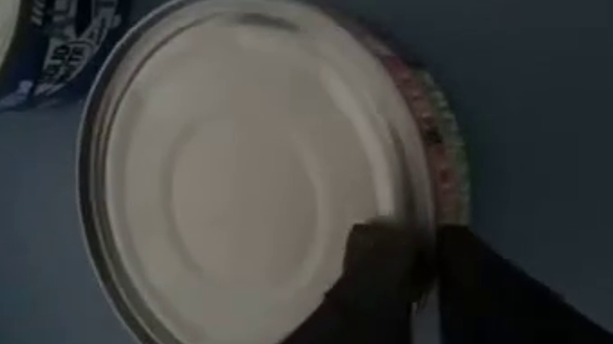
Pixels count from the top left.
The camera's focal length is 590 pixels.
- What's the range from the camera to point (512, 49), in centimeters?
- 11.9 cm
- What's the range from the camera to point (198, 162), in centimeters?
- 12.7 cm
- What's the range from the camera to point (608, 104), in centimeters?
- 11.1 cm
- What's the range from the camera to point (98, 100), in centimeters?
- 13.8 cm
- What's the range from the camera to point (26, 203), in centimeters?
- 20.1 cm
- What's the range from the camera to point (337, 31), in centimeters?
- 10.6 cm
